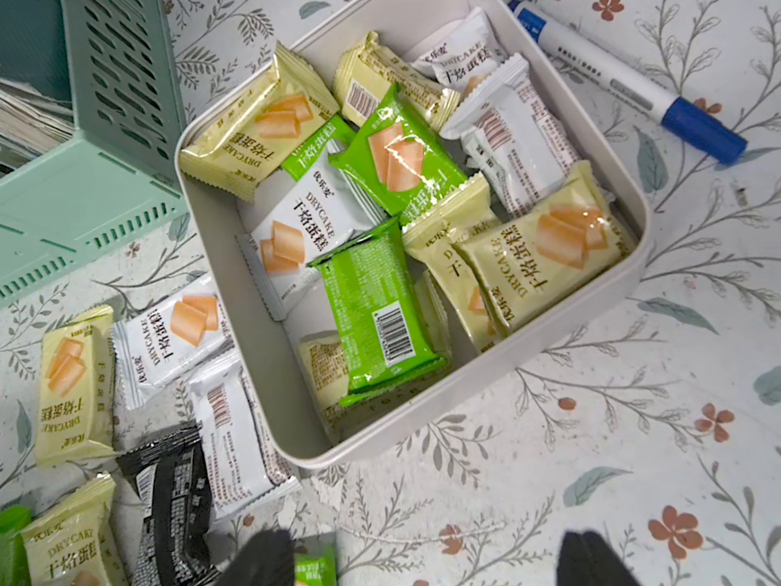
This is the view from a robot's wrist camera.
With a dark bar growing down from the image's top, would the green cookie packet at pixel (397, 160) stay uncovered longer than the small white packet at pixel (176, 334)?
no

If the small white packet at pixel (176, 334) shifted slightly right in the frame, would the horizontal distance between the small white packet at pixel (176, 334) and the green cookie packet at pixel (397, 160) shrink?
yes

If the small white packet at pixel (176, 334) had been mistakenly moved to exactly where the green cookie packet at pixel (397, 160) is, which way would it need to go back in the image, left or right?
left

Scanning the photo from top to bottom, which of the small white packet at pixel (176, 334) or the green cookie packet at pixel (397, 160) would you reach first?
the green cookie packet

